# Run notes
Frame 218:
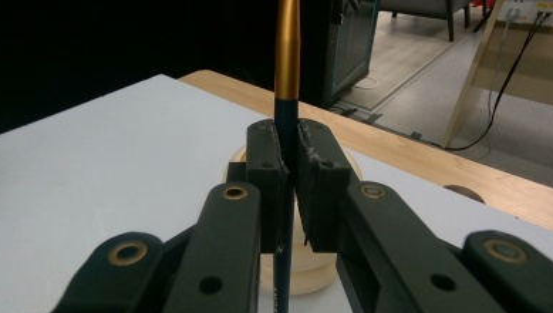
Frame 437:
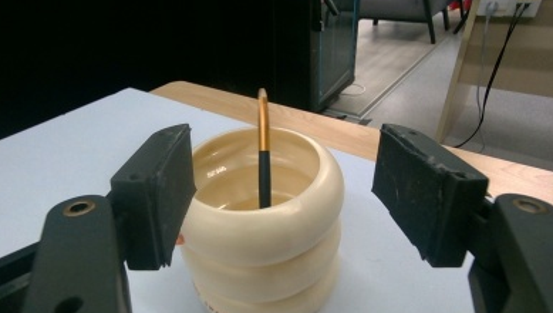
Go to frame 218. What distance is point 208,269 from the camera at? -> The z-distance from the camera to point 208,269 is 5.3 cm.
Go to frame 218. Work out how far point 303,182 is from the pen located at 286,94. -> Point 303,182 and the pen located at 286,94 sit about 3.0 cm from each other.
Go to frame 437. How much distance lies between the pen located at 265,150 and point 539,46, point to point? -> The direct distance between the pen located at 265,150 and point 539,46 works out to 136.0 cm.
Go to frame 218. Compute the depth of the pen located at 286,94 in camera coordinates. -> The camera sees the pen located at 286,94 at a depth of 10.2 cm.
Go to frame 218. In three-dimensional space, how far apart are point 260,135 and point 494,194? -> The 3D distance between point 260,135 and point 494,194 comes to 36.8 cm.
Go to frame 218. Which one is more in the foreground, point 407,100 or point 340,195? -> Between point 340,195 and point 407,100, the nearer to the camera turns out to be point 340,195.
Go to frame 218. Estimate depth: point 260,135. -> The range from the camera to point 260,135 is 9.8 cm.
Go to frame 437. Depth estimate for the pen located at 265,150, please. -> The camera is separated from the pen located at 265,150 by 19.2 cm.
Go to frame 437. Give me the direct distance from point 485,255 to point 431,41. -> In the real scene, point 485,255 and point 431,41 are separated by 331.5 cm, point to point.
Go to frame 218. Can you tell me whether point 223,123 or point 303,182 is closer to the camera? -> Of point 223,123 and point 303,182, the one in front from the camera's view is point 303,182.
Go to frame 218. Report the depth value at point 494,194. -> Point 494,194 appears at a camera distance of 36.0 cm.
